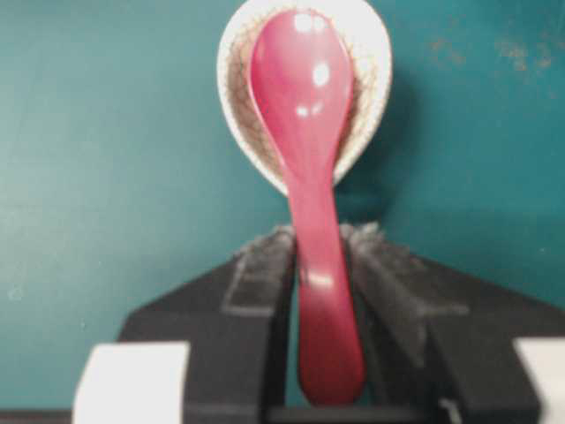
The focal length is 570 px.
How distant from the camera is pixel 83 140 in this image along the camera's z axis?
23.1cm

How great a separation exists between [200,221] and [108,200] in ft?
0.123

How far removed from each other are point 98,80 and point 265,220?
0.097m

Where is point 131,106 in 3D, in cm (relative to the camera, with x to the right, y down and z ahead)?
(-6.1, -4.7, 23.7)

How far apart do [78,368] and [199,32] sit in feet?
0.487

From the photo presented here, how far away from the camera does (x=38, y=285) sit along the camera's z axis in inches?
8.14

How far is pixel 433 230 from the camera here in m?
0.208

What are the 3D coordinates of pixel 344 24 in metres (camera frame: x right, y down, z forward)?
(0.025, -0.075, 0.218)

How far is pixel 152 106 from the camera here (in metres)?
0.236

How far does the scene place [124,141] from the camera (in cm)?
23.0

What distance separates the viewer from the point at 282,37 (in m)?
0.212

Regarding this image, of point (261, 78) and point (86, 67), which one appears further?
point (86, 67)

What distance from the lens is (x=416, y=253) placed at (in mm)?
206

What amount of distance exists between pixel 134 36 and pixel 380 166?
4.84 inches

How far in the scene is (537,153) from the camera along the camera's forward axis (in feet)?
0.719

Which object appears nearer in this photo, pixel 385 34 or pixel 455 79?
pixel 385 34

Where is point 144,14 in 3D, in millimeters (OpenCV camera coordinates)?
(-60, -92, 257)

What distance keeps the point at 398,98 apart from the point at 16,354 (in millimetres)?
172

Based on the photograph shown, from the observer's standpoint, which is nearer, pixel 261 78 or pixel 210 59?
pixel 261 78

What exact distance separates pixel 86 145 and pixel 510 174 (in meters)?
0.166

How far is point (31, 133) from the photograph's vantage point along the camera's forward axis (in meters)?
0.233
